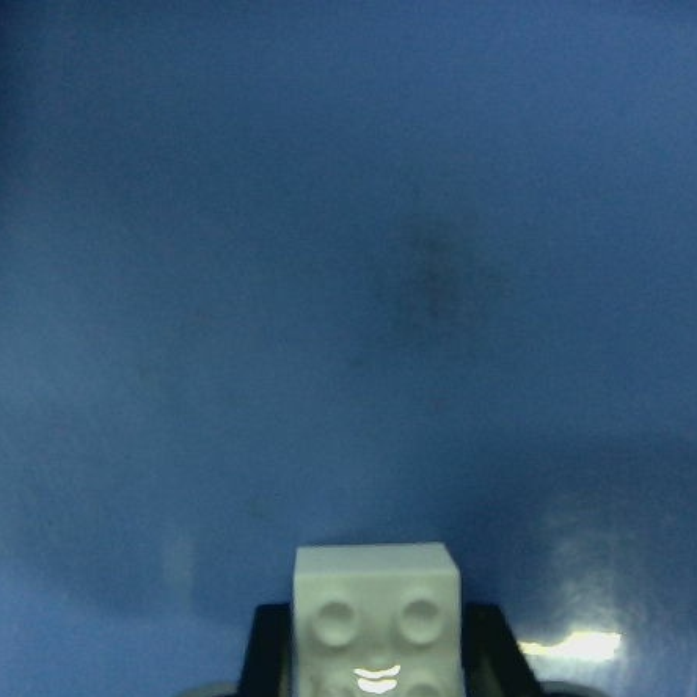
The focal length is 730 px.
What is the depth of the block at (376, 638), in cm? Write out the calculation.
Real size ≈ 3.1 cm
Endpoints: (295, 641), (459, 636)
Size in pixels = √((459 − 295)² + (641 − 636)²) = 164 px
Distance from the camera = focal length × real size ÷ size in pixels = 730 × 3.1 ÷ 164 = 13.8 cm
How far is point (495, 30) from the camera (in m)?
0.154
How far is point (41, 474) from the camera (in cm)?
15.9
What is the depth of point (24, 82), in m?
0.154
